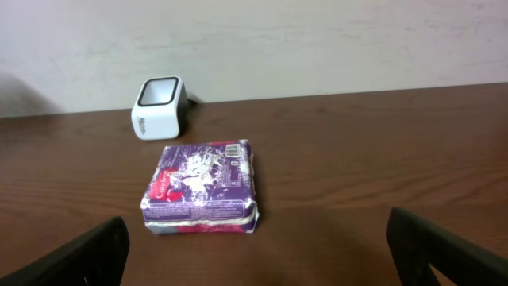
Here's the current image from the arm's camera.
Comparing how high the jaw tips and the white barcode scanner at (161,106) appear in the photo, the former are lower.
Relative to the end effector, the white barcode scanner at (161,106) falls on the left.
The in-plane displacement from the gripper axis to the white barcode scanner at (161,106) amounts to 16.7cm left and 6.4cm down.
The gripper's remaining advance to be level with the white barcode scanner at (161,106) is 38.0cm.
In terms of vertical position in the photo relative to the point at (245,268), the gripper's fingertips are further up.
